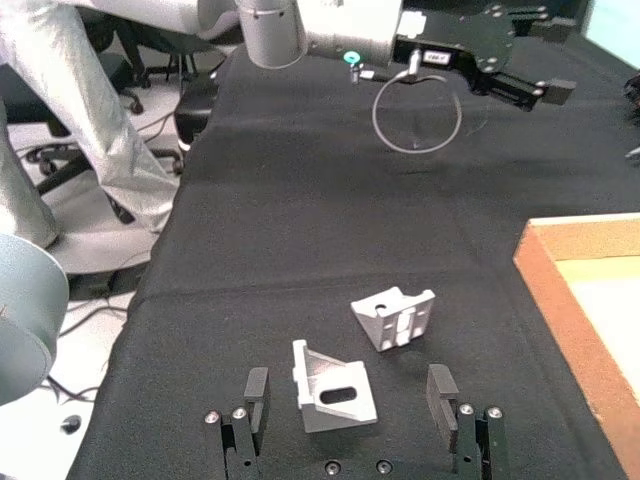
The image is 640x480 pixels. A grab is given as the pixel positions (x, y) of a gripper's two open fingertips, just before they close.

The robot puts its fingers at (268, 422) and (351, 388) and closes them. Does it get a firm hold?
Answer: Yes

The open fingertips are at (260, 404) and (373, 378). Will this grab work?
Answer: Yes

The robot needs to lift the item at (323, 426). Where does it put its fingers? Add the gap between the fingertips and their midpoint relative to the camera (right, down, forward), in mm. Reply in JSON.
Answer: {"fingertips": [[268, 402], [372, 391]], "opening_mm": 57, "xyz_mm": [1, 85, 214]}

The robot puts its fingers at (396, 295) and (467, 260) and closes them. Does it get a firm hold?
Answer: No

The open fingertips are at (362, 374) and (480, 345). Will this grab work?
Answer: No

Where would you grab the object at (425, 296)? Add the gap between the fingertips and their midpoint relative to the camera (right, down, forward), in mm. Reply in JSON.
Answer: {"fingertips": [[334, 340], [448, 305]], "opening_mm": 79, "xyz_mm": [47, 52, 249]}

